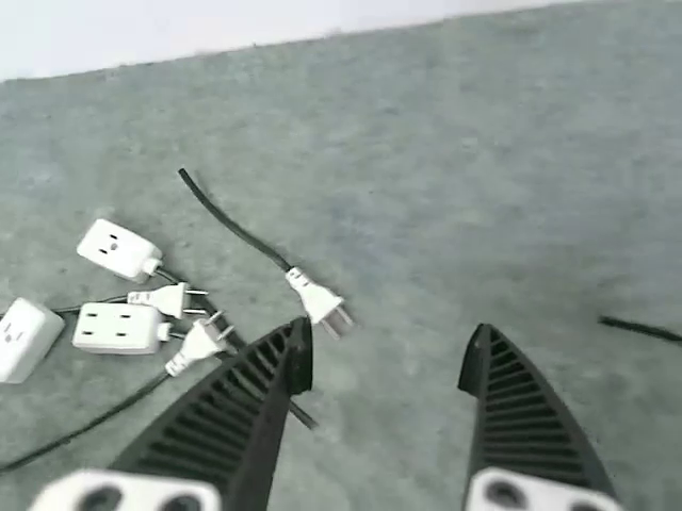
### How far is the point at 460,412 from me, looking through this camera in centimeters?
26.7 centimeters

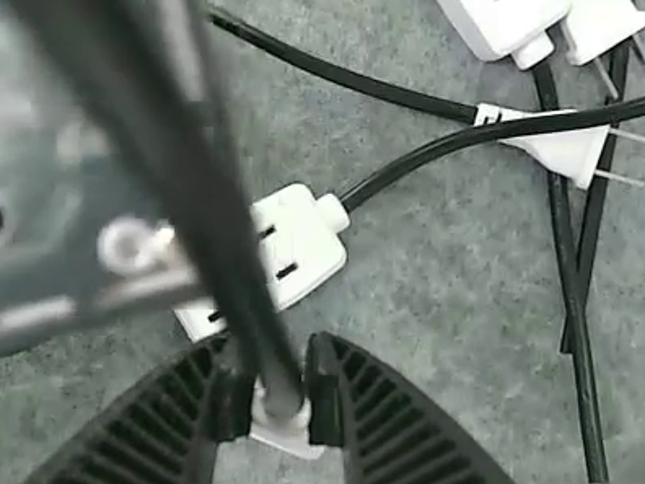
### How far is the white outlet socket seen at 282,253 from me, looking through this camera in centimeters?
20.6 centimeters

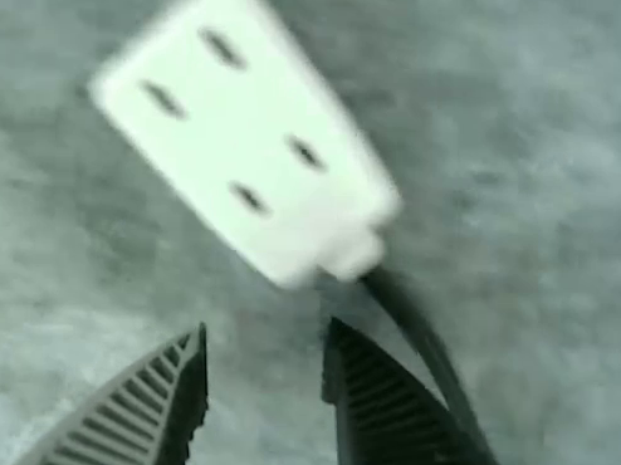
### How far is the outlet socket seen at 245,175 from me, looking through this camera in centimeters?
9.6 centimeters

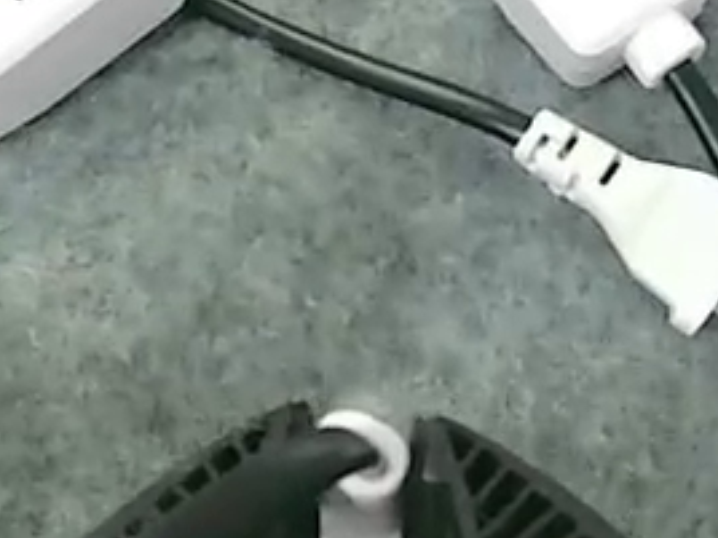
### How far is the point at 376,376 from me, looking through this camera in centimeters?
18.9 centimeters

